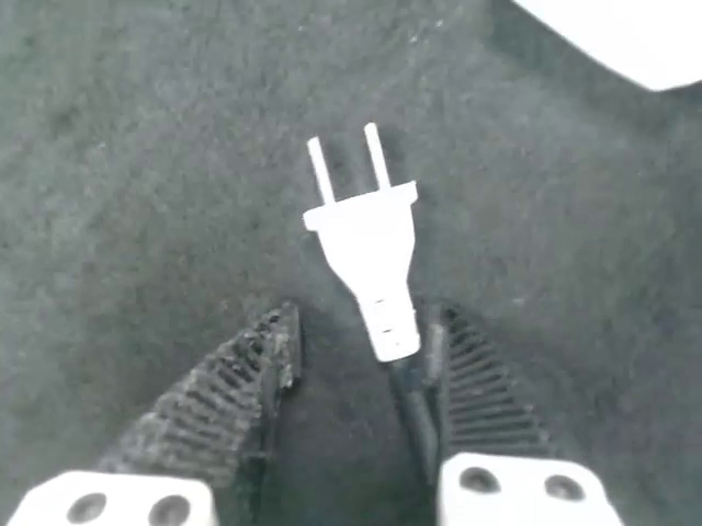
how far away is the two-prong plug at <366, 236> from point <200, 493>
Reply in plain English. Just about 5.9 centimeters.
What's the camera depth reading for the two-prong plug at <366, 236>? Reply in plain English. That's 10.9 centimeters.
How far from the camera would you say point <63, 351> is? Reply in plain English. Depth: 12.3 centimeters.
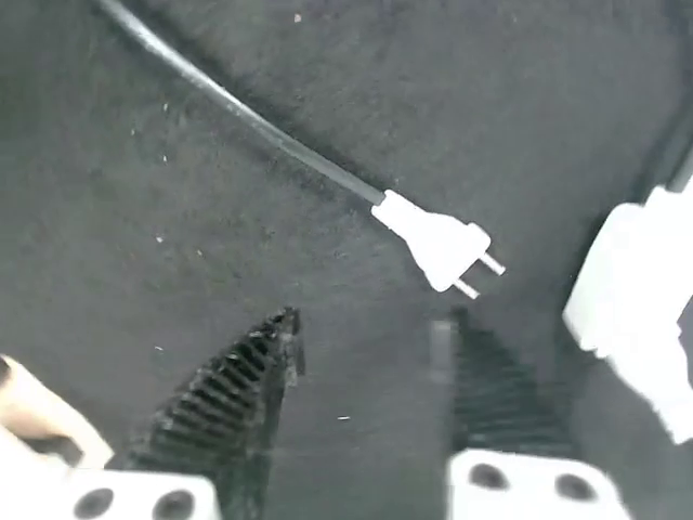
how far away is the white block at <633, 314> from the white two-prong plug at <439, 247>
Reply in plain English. Just about 7.1 centimeters.
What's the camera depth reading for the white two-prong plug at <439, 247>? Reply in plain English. That's 17.8 centimeters.
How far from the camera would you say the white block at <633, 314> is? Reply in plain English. Depth: 17.3 centimeters.
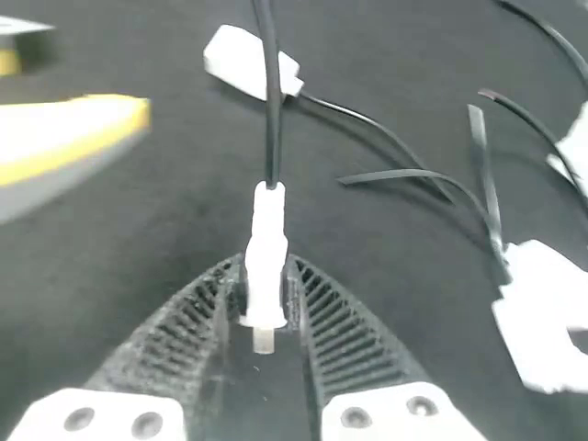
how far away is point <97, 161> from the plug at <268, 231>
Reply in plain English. Just about 5.2 centimeters.
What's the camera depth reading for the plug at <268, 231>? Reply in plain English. That's 12.9 centimeters.
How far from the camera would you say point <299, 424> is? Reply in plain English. Depth: 23.0 centimeters.
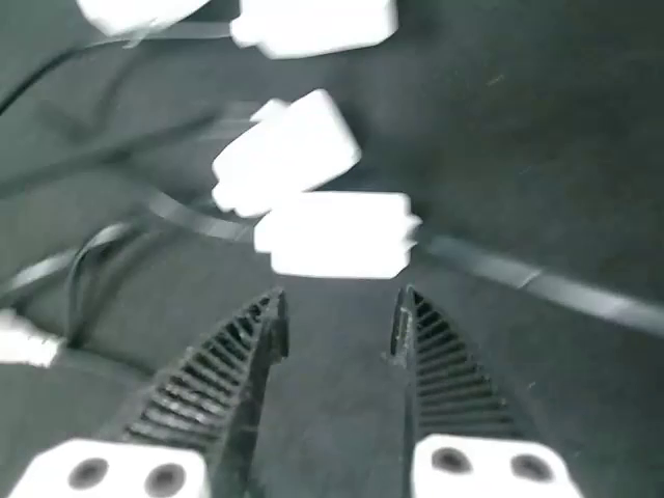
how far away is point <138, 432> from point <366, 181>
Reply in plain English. Just about 13.2 centimeters.
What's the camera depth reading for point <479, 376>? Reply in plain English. That's 9.5 centimeters.
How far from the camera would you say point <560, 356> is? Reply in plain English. Depth: 18.2 centimeters.
